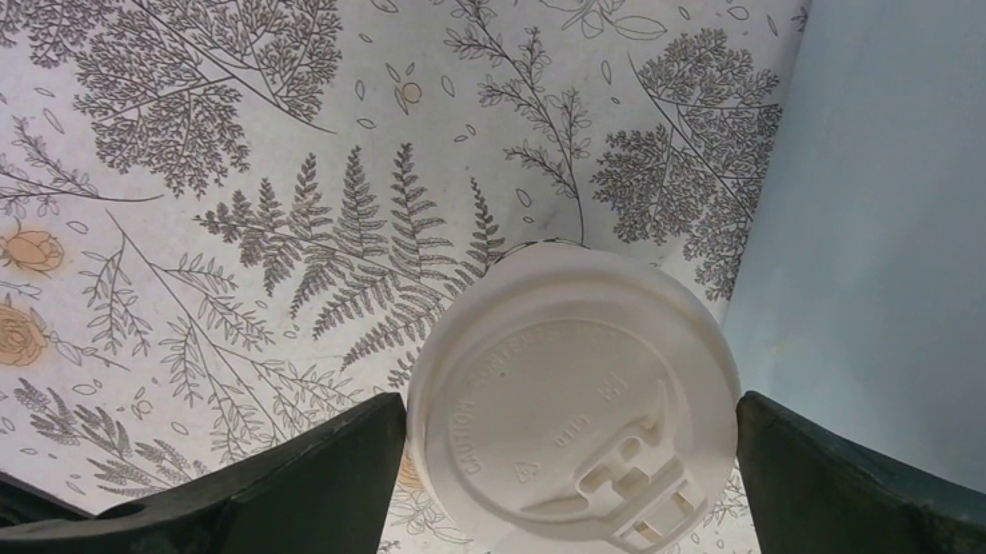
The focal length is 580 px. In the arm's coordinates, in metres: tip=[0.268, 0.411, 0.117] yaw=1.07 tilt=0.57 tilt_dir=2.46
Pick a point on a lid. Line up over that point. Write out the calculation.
Lid: at (574, 394)
Where the gripper would land: (566, 397)
Gap right in the picture: about 0.002 m
Gap up in the picture: about 0.003 m
Picture right, in the arm's axes = (cos(yaw), sin(yaw)) = (cos(1.07), sin(1.07)) = (0.480, 0.877)
Picture up, in the arm's axes = (-sin(yaw), cos(yaw)) = (-0.877, 0.480)
Move = gap right * picture right + gap up * picture up = 0.002 * (0.480, 0.877) + 0.003 * (-0.877, 0.480) = (-0.002, 0.003) m
New position = tip + move = (0.268, 0.411) + (-0.002, 0.003) = (0.266, 0.414) m
Distance to move = sqrt((-0.002)^2 + 0.003^2) = 0.004 m
Lined up to begin with (within 0.02 m)? 0.004 < 0.02, so yes
